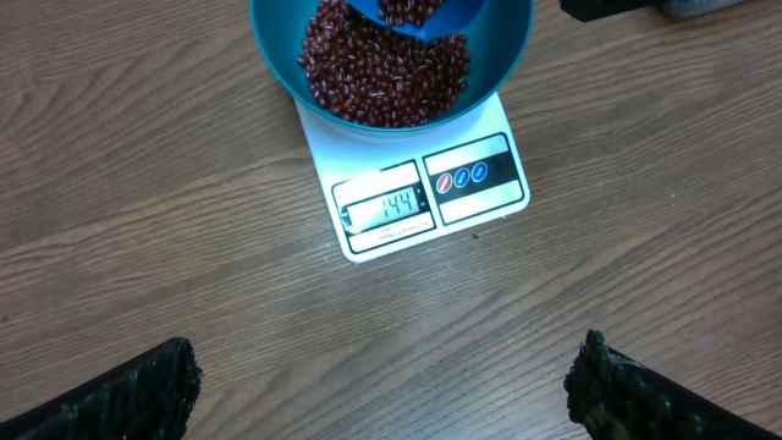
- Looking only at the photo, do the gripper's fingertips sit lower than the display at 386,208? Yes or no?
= Yes
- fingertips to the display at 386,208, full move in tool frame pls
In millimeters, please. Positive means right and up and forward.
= (-4, -52, +206)
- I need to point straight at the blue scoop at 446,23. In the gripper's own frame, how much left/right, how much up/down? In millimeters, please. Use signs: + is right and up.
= (+39, +75)
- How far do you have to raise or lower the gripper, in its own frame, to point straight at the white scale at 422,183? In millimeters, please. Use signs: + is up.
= -35
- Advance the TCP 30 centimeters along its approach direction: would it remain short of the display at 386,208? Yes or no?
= No
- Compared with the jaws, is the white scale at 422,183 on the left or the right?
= right
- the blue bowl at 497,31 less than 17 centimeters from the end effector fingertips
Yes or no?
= No
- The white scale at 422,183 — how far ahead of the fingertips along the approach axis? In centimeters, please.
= 21.5
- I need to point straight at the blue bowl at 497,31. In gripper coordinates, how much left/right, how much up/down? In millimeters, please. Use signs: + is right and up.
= (+72, +71)
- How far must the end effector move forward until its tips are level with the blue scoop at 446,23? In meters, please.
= 0.247
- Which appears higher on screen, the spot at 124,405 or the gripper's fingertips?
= The gripper's fingertips
